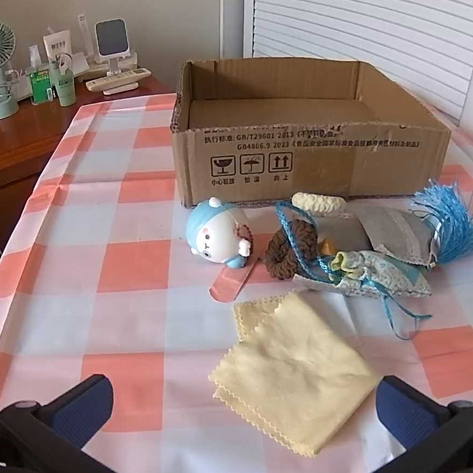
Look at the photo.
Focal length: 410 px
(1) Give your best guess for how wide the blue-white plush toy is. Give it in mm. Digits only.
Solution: 48
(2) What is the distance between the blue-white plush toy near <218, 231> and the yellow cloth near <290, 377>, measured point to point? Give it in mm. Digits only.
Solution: 109
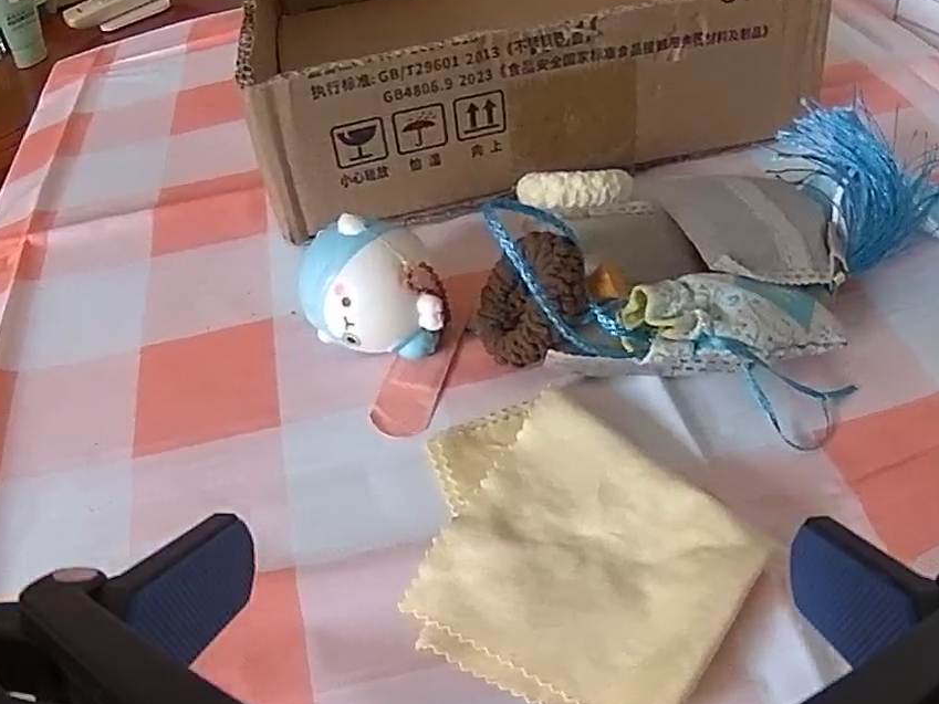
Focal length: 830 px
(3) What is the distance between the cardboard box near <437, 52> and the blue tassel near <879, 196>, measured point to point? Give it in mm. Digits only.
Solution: 170
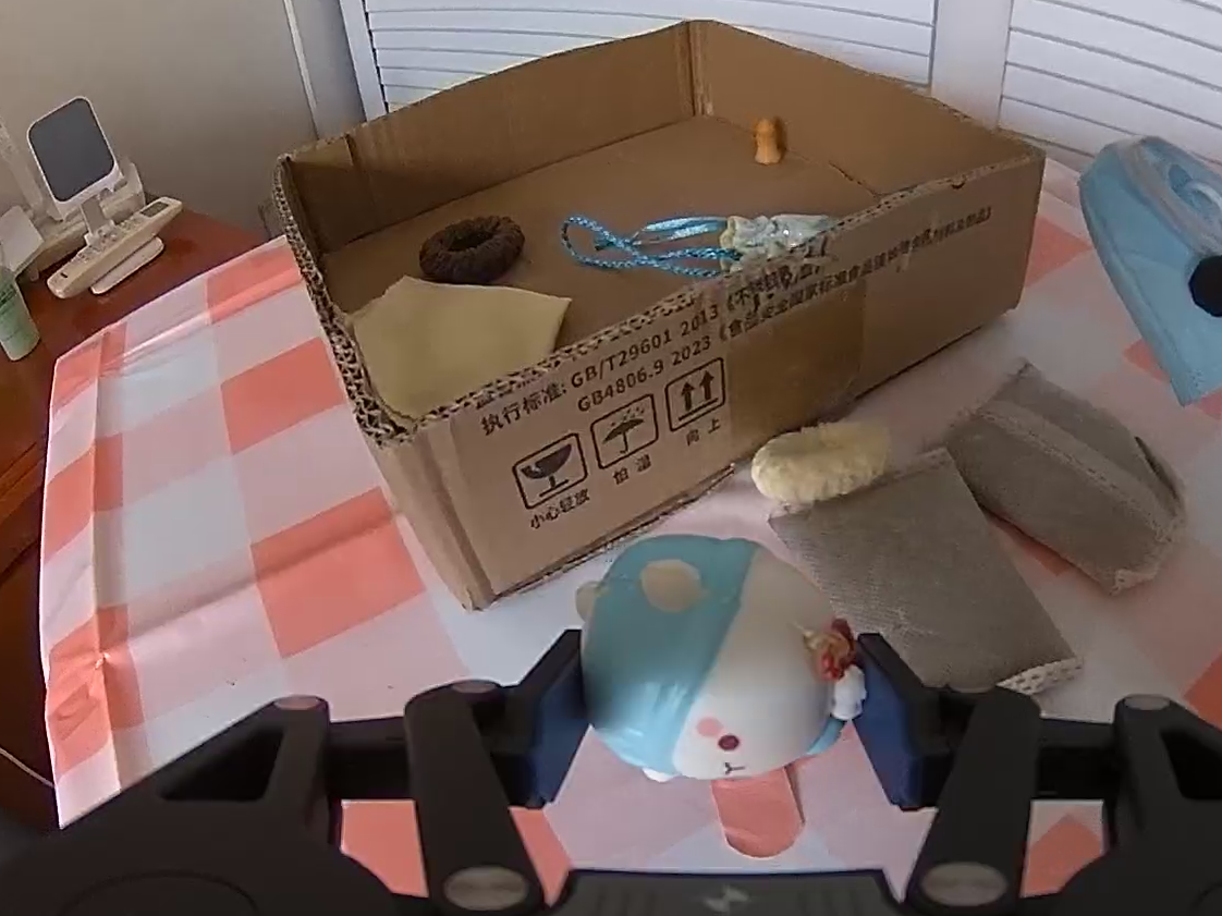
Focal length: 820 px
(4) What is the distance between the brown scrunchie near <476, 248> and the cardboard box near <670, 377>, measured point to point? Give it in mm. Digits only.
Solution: 152
